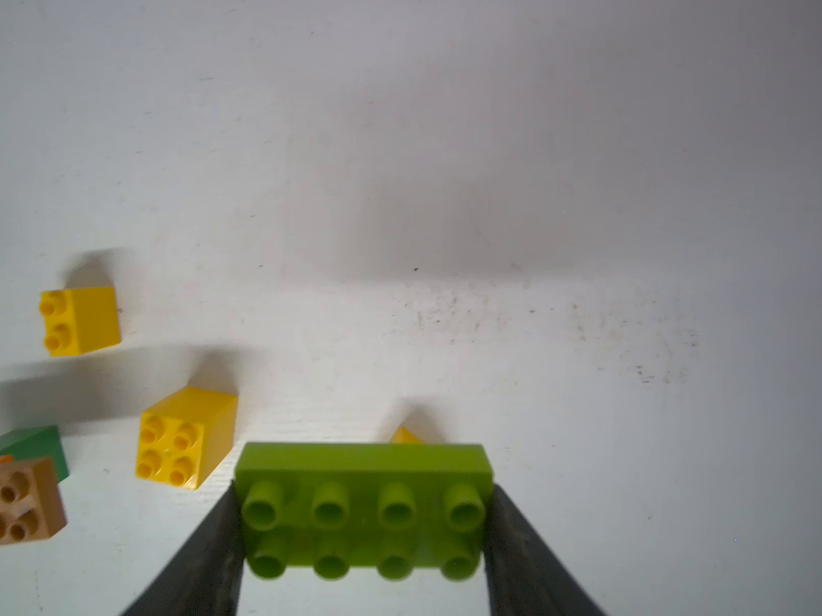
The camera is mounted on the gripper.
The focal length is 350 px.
From one end to the other, the lime oblong brick seen at x=340, y=505 is roughly 5.6 cm.
The camera is separated from the lime oblong brick seen at x=340, y=505 by 7.7 cm.
